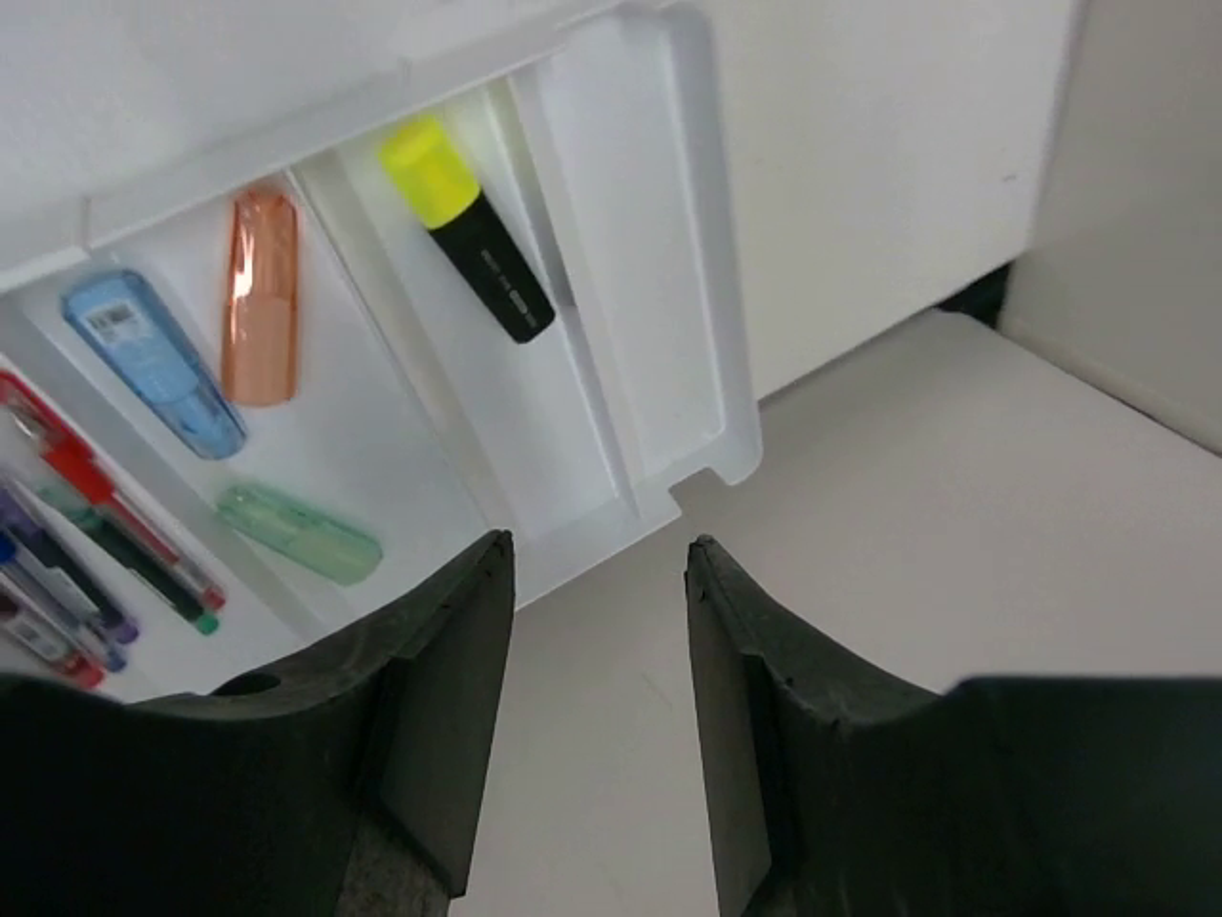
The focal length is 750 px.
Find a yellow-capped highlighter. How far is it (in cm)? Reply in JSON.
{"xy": [422, 161], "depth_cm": 27.1}
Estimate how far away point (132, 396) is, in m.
0.284
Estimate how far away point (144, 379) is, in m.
0.271
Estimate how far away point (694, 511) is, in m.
0.502
